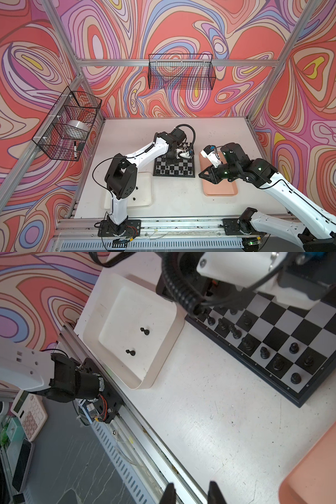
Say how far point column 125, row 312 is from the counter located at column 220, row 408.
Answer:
In the real scene, point column 125, row 312 and the counter located at column 220, row 408 are separated by 35 cm, point to point.
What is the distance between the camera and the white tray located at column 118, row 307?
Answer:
By my estimate, the white tray located at column 118, row 307 is 53 cm from the camera.
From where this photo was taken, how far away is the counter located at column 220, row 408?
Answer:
The image puts the counter located at column 220, row 408 at a depth of 32 cm.
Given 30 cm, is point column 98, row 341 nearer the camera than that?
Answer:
No
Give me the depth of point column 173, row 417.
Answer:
From the viewpoint of this photo, point column 173, row 417 is 37 cm away.
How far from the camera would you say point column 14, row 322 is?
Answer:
From the lens, point column 14, row 322 is about 63 cm away.
